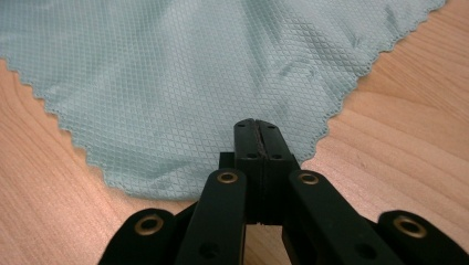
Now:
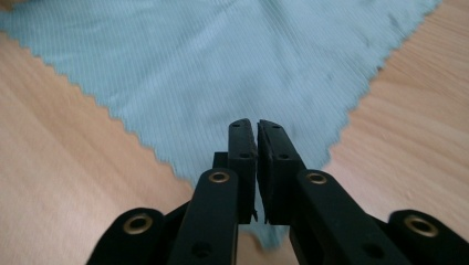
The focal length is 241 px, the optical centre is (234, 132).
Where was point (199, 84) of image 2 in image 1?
[157, 78]
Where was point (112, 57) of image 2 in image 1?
[61, 41]
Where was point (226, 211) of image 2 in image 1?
on the gripper
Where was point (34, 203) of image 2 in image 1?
out of view
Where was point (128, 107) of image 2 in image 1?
[72, 101]
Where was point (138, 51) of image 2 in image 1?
[93, 35]
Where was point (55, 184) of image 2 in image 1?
out of view
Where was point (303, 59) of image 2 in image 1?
[282, 54]
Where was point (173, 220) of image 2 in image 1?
on the gripper
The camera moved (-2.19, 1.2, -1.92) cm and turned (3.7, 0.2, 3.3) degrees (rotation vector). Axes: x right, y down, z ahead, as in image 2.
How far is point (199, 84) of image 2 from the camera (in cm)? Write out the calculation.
In image 1: (157, 78)
Lens distortion: small
With the camera's turn undone = (157, 78) rotated by (-3.7, -0.2, -3.3) degrees = (154, 99)
Disparity in x = 154 - 199 = -45 px
Pixels from centre = 154 - 234 = -80 px
Depth = (focal length * move right - pixels from centre * move ahead) / disparity = (241 * (-2.19) - (-80) * (-1.92)) / (-45) = (-527.79 - 153.6) / (-45) = -681.39 / (-45) = 15.1 cm
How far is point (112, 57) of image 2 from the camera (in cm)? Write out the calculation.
In image 1: (61, 41)
Lens distortion: small
With the camera's turn undone = (61, 41) rotated by (-3.7, -0.2, -3.3) degrees = (59, 68)
Disparity in x = 59 - 112 = -53 px
Pixels from centre = 59 - 234 = -175 px
Depth = (focal length * move right - pixels from centre * move ahead) / disparity = (241 * (-2.19) - (-175) * (-1.92)) / (-53) = (-527.79 - 336) / (-53) = -863.79 / (-53) = 16.3 cm
